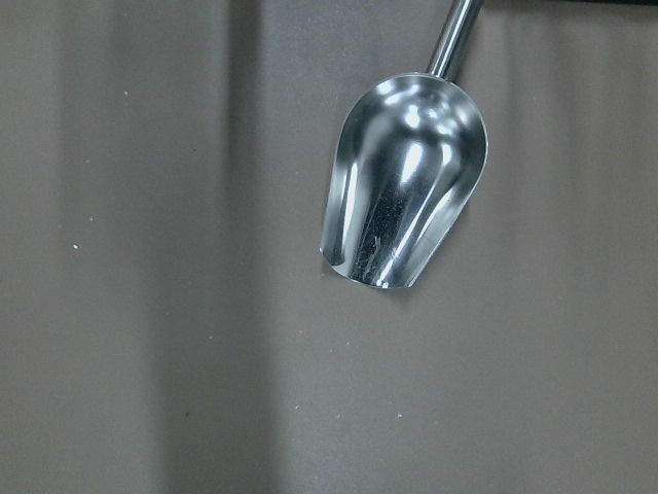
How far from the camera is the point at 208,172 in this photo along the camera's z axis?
349mm

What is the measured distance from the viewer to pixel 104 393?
353mm

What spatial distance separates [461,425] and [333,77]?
27.5cm

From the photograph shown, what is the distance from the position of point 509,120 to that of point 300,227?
0.570ft

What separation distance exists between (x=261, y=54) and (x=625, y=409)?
38.0 centimetres

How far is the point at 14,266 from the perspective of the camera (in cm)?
35.1

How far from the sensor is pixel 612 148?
0.352 m

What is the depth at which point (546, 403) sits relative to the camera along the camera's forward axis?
13.98 inches

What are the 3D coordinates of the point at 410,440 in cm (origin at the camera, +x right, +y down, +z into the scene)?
(6.1, 14.6, 35.4)

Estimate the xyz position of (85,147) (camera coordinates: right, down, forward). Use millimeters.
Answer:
(-179, -72, 348)

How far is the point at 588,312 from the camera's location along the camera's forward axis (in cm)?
35.4

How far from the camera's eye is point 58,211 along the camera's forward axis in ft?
1.148

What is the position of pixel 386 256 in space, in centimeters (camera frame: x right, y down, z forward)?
(4.1, 0.8, 34.0)

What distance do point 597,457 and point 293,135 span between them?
0.332m

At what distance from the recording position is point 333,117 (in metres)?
0.349

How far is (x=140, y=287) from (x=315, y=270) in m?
0.130

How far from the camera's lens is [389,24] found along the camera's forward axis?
34.9 centimetres

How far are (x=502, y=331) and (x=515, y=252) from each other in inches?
2.36
